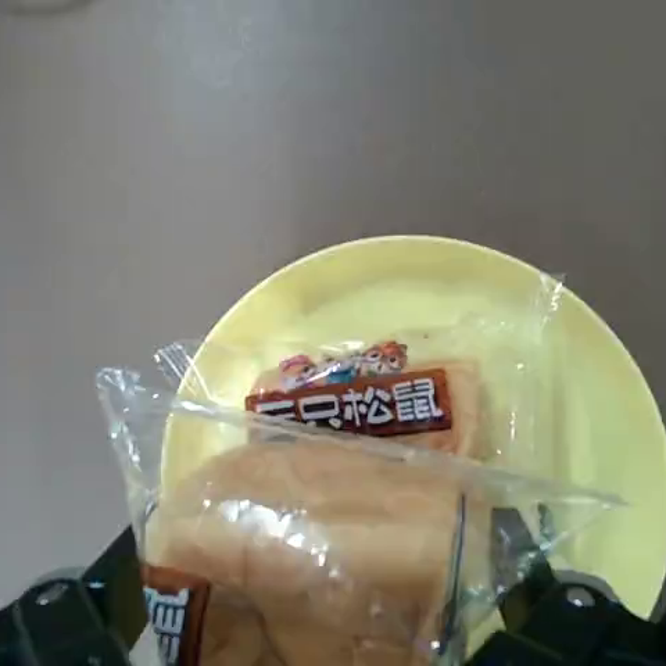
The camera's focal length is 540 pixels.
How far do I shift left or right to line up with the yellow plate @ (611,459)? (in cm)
My estimate is 9.7 cm to the right.
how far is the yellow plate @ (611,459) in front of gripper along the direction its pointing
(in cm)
The yellow plate @ (611,459) is 4.0 cm ahead.
